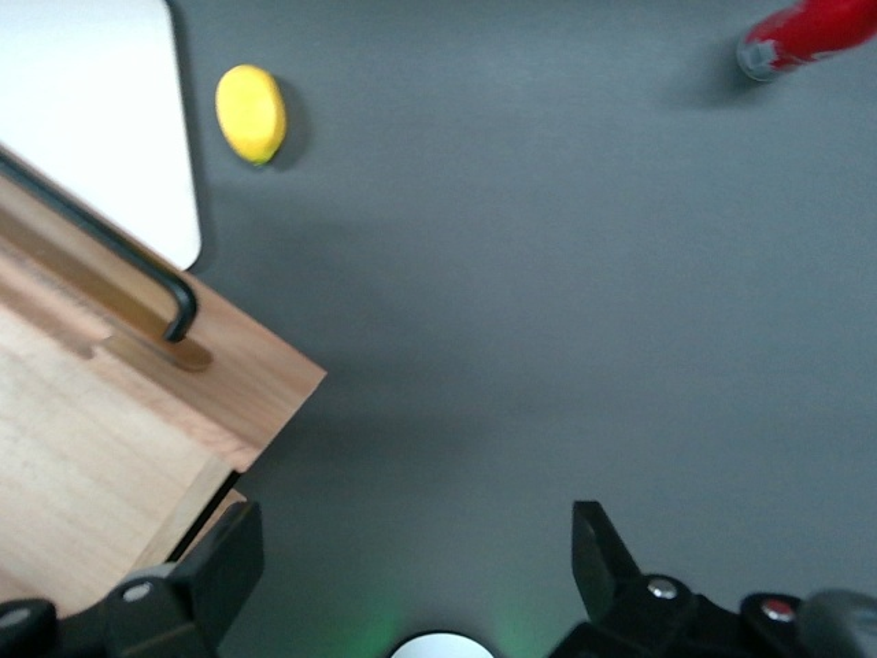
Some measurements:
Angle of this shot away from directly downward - 14 degrees
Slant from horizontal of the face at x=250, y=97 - 8 degrees
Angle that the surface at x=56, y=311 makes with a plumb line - 26 degrees
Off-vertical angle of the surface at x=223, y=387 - 7 degrees
